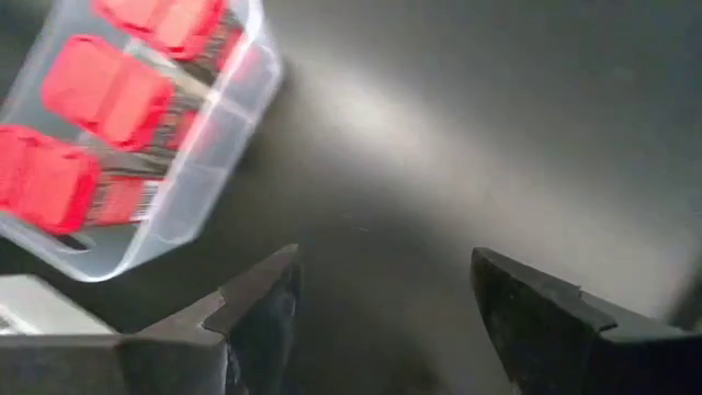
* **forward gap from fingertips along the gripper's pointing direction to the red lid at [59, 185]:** 8.9 centimeters.
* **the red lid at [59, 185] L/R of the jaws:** Left.
